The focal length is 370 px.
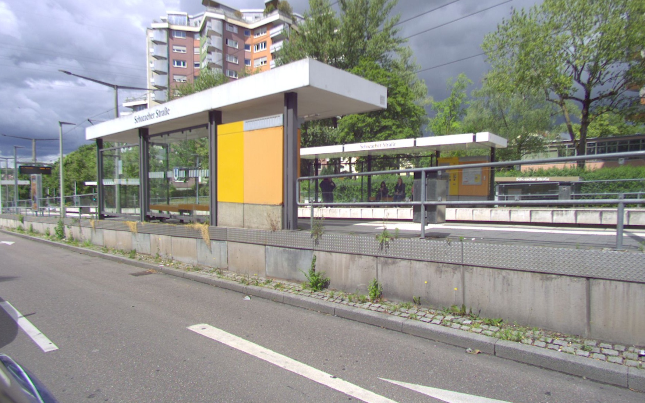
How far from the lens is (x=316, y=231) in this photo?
5.75m

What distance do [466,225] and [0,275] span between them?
9724 mm

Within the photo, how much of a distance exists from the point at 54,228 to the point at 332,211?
40.7 feet

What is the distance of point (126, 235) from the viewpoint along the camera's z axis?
35.6 ft

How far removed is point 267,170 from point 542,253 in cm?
444

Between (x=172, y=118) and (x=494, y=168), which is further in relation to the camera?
(x=494, y=168)

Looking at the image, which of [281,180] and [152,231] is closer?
[281,180]

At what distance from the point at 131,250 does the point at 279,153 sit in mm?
6746

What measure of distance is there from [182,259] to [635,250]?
8.10 meters

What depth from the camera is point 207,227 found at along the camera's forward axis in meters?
7.86

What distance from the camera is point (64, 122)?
1585 cm

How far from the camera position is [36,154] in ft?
151

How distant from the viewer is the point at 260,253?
6.75 meters

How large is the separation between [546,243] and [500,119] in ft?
108

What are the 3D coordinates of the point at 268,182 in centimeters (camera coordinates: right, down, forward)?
(-98, -32, 660)

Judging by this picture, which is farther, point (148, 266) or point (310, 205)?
point (148, 266)

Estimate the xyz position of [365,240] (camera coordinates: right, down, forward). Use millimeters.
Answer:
(605, 531, 5156)

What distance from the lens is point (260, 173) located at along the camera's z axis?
6726 mm

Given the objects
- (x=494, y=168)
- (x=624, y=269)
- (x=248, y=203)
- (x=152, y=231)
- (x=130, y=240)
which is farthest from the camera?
(x=494, y=168)

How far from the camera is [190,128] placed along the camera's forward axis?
33.1 feet

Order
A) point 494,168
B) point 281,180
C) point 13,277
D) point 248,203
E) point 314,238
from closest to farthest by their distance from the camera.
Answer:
point 314,238 → point 281,180 → point 248,203 → point 13,277 → point 494,168

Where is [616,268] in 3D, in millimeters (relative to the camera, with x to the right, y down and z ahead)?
(2681, 595, 3350)

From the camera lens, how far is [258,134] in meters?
6.74
